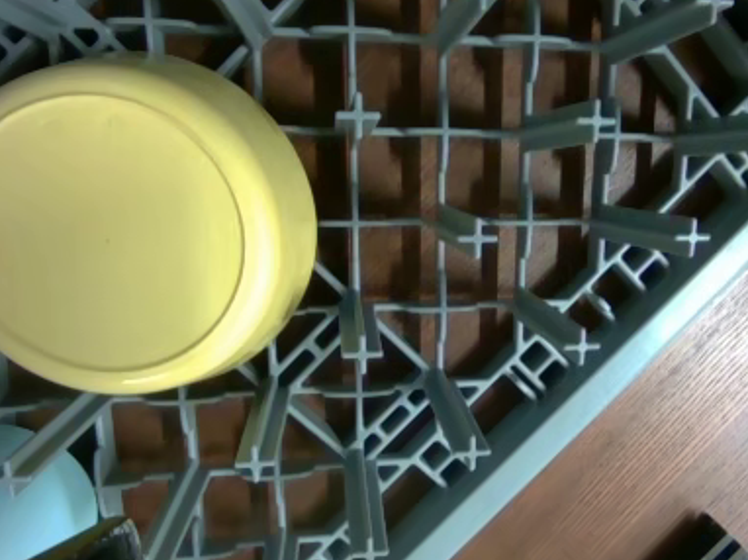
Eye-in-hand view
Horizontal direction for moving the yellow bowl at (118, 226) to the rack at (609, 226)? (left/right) Right
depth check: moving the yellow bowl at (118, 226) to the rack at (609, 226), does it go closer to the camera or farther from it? Farther
